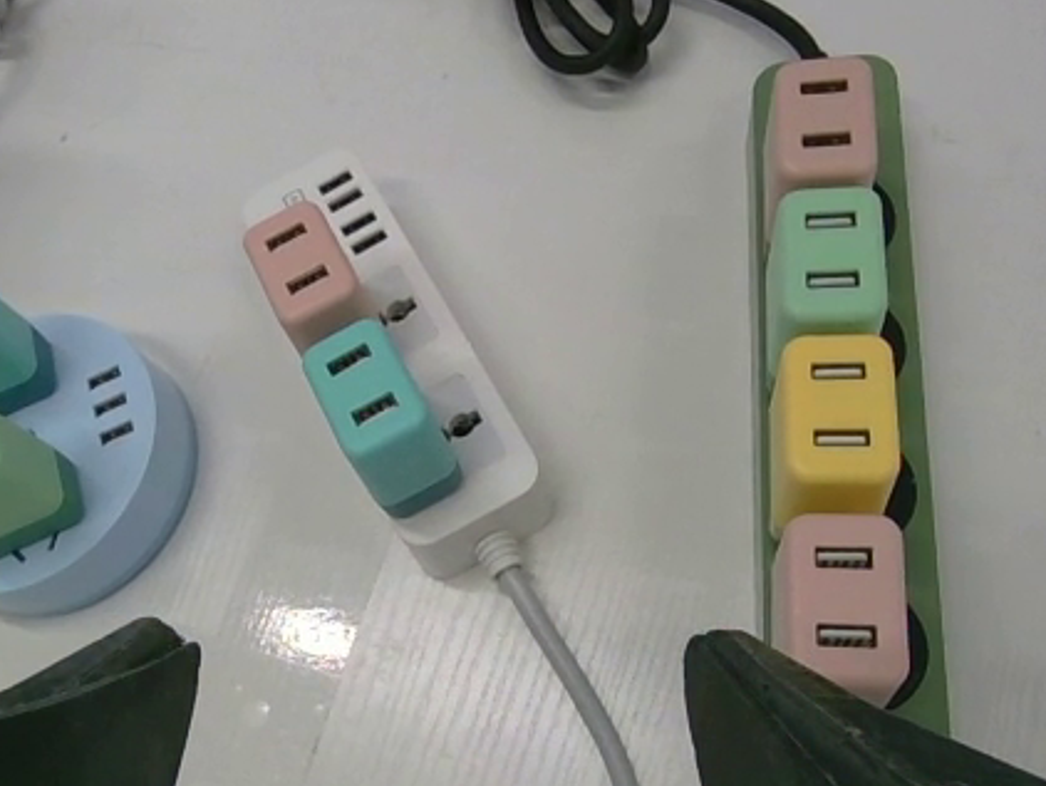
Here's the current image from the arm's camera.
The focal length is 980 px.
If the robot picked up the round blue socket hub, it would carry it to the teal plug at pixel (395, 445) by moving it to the right in the frame.
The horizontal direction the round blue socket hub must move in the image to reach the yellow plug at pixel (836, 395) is right.
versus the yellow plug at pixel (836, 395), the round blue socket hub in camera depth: farther
